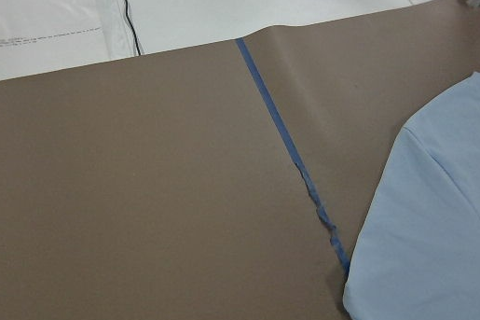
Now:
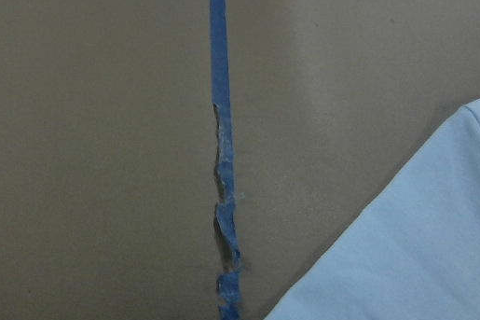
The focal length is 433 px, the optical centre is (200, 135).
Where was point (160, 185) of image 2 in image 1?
[290, 208]
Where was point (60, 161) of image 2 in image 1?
[246, 212]
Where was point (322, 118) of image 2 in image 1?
[343, 153]
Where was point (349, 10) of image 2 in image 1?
[334, 87]
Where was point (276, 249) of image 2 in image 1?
[347, 220]
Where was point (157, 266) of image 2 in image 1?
[305, 242]
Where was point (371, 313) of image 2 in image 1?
[392, 234]
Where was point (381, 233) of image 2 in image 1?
[386, 199]
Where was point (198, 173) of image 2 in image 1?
[302, 198]
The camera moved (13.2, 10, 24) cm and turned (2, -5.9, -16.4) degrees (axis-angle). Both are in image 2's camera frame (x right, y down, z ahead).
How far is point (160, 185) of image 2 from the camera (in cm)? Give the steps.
Same point in image 1: (290, 208)
Lens distortion: small
With the camera's turn undone = (290, 208) rotated by (-2, 5.9, 16.4) degrees = (310, 255)
Parallax in x = 310 - 160 = 150 px
Pixels from centre = 310 - 200 = 110 px
Depth = (focal length · move right - pixels from centre · move ahead) / parallax = (433 · 13.2 - 110 · 24) / 150 = (5715.6 - 2640) / 150 = 3075.6 / 150 = 20.5 cm
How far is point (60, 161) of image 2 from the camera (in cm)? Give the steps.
Same point in image 1: (246, 212)
Lens distortion: small
With the camera's turn undone = (246, 212) rotated by (-2, 5.9, 16.4) degrees = (265, 245)
Parallax in x = 265 - 60 = 205 px
Pixels from centre = 265 - 200 = 65 px
Depth = (focal length · move right - pixels from centre · move ahead) / parallax = (433 · 13.2 - 65 · 24) / 205 = (5715.6 - 1560) / 205 = 4155.6 / 205 = 20.3 cm
